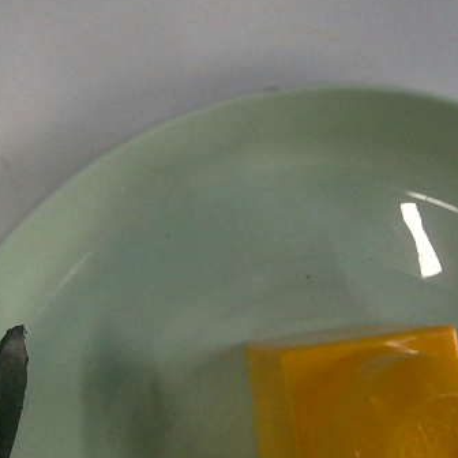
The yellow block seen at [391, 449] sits 39 millimetres from the gripper's fingertips.
